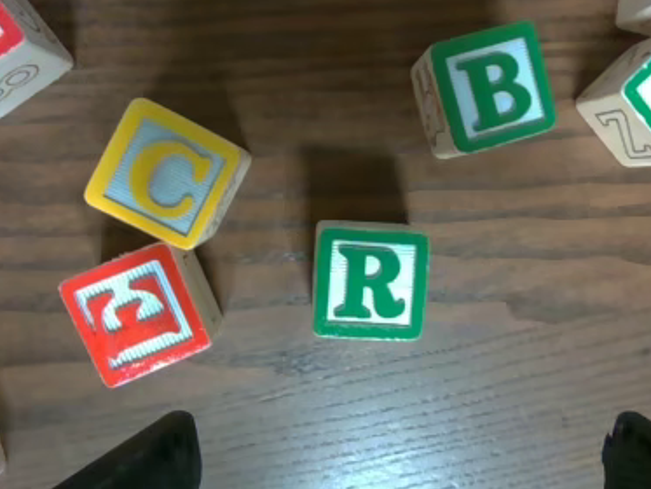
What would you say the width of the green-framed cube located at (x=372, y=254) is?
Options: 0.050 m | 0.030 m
0.030 m
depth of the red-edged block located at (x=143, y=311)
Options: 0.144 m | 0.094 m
0.144 m
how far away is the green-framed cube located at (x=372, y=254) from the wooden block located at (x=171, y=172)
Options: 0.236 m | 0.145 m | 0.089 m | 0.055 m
0.055 m
